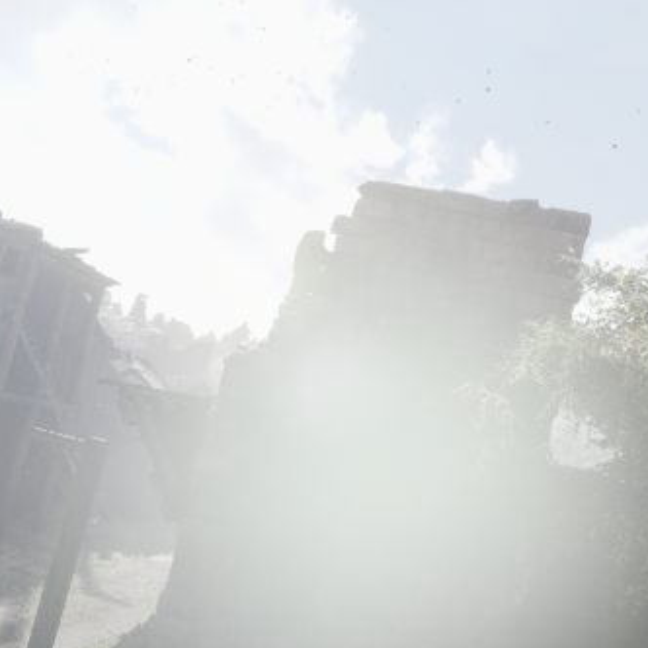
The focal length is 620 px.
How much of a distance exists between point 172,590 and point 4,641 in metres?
4.96

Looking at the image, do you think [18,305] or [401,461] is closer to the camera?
[401,461]

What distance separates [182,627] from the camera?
431 inches

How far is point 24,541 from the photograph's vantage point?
2276 centimetres

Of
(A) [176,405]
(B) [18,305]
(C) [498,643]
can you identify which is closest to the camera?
(C) [498,643]

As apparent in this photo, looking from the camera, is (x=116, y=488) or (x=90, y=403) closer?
(x=90, y=403)

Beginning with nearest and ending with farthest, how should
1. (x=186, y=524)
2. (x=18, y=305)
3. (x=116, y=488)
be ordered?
(x=186, y=524), (x=18, y=305), (x=116, y=488)

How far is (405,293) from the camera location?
11.7 metres

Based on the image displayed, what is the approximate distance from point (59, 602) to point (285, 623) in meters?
7.21

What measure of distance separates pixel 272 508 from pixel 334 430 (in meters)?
2.16

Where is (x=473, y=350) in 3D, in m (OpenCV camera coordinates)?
(2.67, 0.49, 11.37)

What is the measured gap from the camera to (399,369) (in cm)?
1145

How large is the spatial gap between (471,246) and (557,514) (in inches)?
214

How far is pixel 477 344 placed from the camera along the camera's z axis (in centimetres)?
1138

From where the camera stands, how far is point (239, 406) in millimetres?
11633

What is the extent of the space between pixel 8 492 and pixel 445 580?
1804 centimetres

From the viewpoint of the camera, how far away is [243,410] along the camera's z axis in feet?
38.1

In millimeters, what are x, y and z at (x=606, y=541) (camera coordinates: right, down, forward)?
(5096, 3963, 11564)

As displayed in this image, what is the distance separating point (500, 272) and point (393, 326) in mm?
2192

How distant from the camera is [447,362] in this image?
1138 centimetres

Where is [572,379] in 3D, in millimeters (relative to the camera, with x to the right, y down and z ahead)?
(2349, 536, 6033)

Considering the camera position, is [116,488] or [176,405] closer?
[176,405]

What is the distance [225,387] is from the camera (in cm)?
1173
